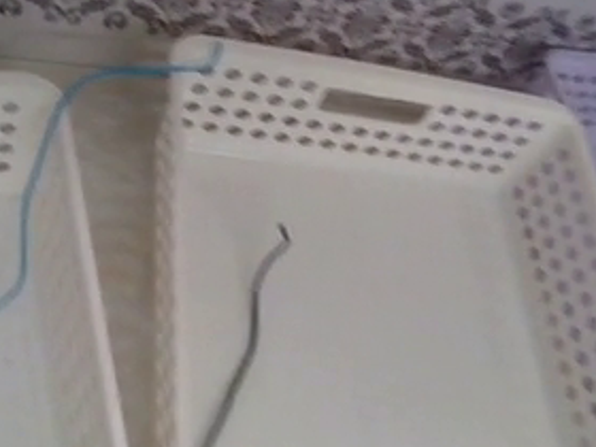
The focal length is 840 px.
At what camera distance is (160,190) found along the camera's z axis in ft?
1.436

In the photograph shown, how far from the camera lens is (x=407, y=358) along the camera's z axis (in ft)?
1.578

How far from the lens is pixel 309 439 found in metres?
0.435

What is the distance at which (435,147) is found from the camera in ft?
1.721

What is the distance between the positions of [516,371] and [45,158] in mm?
295

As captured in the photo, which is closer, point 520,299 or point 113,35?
point 113,35

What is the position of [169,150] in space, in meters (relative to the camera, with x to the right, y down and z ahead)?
(-0.064, -0.037, 0.411)

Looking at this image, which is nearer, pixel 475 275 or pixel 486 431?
pixel 486 431

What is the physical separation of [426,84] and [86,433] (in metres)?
0.266

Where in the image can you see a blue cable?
(24,228)

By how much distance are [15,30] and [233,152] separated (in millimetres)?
144

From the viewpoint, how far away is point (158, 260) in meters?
0.420

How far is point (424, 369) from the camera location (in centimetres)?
48.1

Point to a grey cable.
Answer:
(241,371)

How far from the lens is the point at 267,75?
455 mm

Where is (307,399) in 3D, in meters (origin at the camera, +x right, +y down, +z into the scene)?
(0.004, 0.091, 0.446)

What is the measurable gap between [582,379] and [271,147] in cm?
22.0

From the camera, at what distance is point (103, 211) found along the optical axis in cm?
45.7

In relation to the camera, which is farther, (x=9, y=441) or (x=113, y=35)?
(x=113, y=35)
